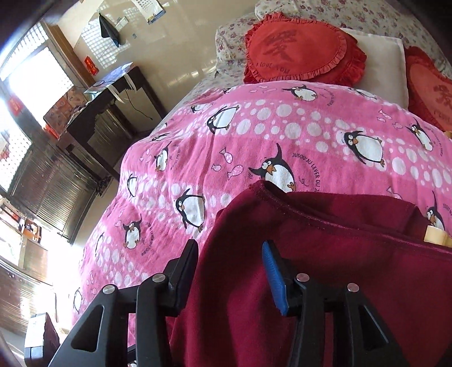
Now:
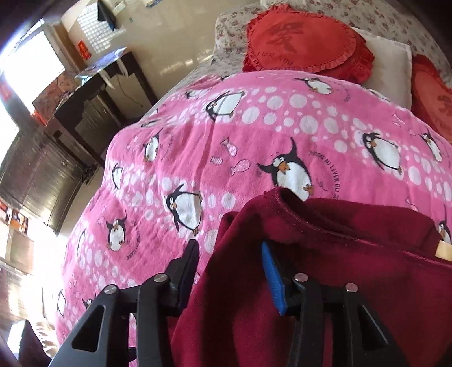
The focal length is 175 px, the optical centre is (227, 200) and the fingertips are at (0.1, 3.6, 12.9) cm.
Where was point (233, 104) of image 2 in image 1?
[229, 118]
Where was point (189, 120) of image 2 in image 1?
[193, 134]
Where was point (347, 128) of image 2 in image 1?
[329, 130]
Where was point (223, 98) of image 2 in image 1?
[221, 113]
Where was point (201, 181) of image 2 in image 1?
[204, 185]
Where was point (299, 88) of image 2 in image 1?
[285, 98]
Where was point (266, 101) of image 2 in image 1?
[256, 113]
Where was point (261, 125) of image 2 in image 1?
[252, 135]
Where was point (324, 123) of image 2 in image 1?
[307, 128]
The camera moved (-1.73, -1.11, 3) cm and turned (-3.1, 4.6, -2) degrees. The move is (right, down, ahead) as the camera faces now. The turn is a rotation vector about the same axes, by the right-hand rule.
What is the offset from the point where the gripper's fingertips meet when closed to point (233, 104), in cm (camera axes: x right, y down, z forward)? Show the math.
Match in image 1: (229, 118)
Lens distortion: large, but it has little effect on this depth
Without the rotation = (229, 118) rotated by (3.1, -4.6, 2) degrees = (218, 106)
Parallax in x = 218 - 233 = -15 px
Pixels from centre = 218 - 227 = -9 px
Depth = (focal length · move right - pixels from centre · move ahead) / parallax = (175 · (-1.73) - (-9) · 3) / (-15) = (-302.75 - (-27)) / (-15) = -275.75 / (-15) = 18.4 cm
Right of the camera ≈ 0.8 cm
Down from the camera ≈ -11.3 cm
Offset = (right, down, depth) - fingertips = (0.8, -11.3, 18.4) - (0.1, 3.6, 12.9) = (0.7, -14.9, 5.5) cm
If I closed now, would that point be between the fingertips? no
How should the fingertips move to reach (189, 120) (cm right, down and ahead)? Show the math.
Match in image 1: (193, 134)
Lens distortion: small
Without the rotation = (193, 134) rotated by (3.1, -4.6, 2) degrees = (180, 120)
Parallax in x = 180 - 189 = -9 px, too small to triangulate
Estimated depth ≈ 21.2 cm
Right of the camera ≈ -5.0 cm
Down from the camera ≈ -10.6 cm
Offset = (right, down, depth) - fingertips = (-5.0, -10.6, 21.2) - (0.1, 3.6, 12.9) = (-5.1, -14.2, 8.3) cm
If I closed now, would that point be between the fingertips? no
